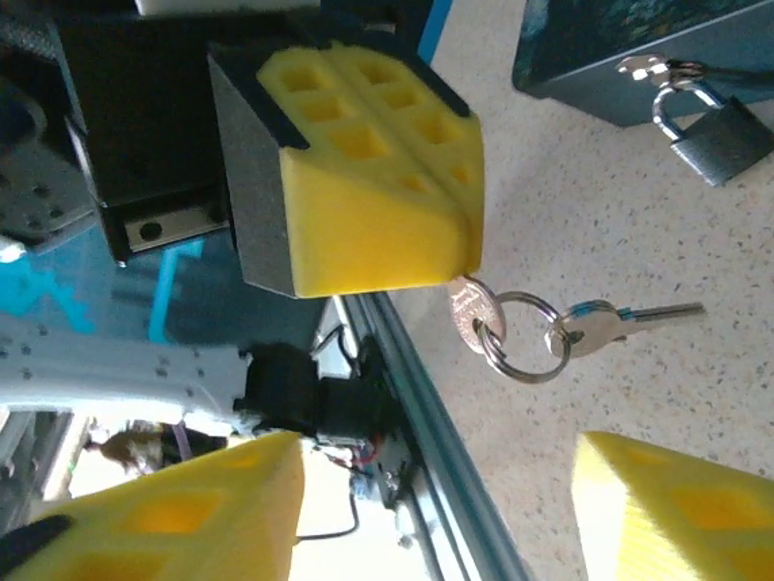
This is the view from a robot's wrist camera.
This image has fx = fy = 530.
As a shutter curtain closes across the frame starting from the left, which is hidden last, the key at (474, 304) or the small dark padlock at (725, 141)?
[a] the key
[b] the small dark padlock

b

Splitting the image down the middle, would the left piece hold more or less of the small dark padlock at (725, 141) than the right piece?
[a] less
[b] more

a

